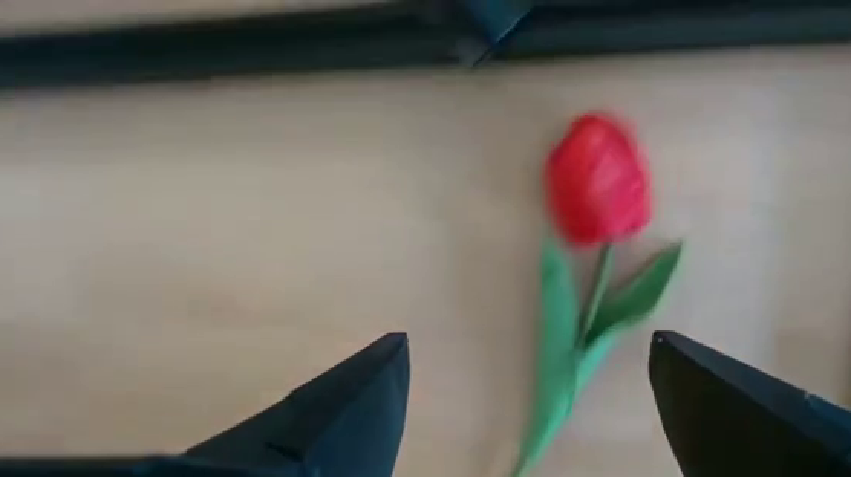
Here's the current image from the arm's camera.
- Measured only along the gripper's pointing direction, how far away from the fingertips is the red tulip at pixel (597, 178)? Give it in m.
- about 0.097 m
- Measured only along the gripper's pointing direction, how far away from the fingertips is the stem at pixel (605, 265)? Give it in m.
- about 0.107 m
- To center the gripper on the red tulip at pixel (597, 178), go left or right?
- right
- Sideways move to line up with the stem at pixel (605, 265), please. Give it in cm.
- 4.4 cm to the right
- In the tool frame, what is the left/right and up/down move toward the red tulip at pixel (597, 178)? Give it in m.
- 0.035 m to the right / 0.022 m up
